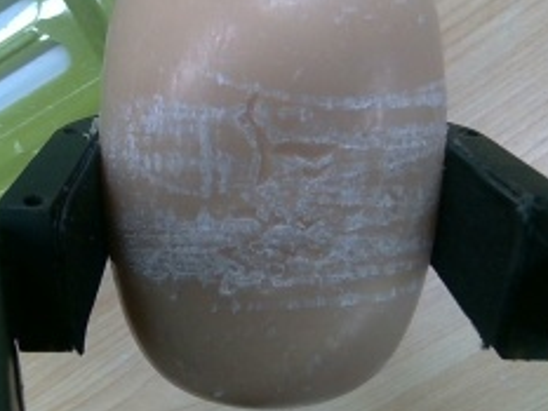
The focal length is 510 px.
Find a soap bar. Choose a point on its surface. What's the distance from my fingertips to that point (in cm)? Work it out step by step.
Where the fingertips would meet: pixel (257, 154), depth ≈ 11.2 cm
Soap bar: pixel (276, 127), depth ≈ 6.5 cm
Ahead = object depth - fingertip depth = 6.5 - 11.2 = -4.7 cm
Right of the fingertips ≈ -0.2 cm
Down from the fingertips ≈ -0.4 cm
Distance = sqrt(ahead^2 + right^2 + down^2) = sqrt((-4.7)^2 + (-0.2)^2 + (-0.4)^2) = 4.7 cm
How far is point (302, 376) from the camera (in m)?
0.076
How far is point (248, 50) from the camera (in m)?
0.063
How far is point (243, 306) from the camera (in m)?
0.073
